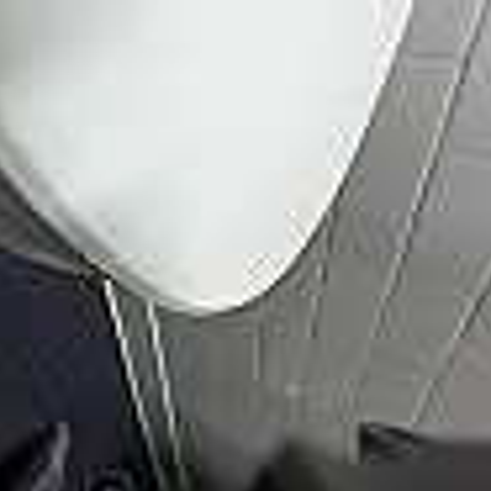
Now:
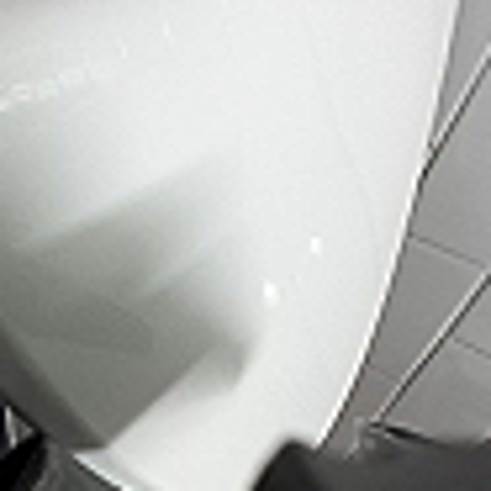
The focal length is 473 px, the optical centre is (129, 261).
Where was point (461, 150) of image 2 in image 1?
out of view
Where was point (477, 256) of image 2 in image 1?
out of view
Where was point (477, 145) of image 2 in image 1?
out of view
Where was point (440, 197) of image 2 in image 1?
out of view
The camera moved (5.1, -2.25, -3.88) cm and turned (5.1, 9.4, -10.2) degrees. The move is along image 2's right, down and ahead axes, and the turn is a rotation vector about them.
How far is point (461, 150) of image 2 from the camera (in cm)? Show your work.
Match in image 1: out of view, so can't triangulate
Depth by eye ≈ 35.0 cm
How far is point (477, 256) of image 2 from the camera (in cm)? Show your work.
Match in image 1: out of view, so can't triangulate
Depth by eye ≈ 37.4 cm
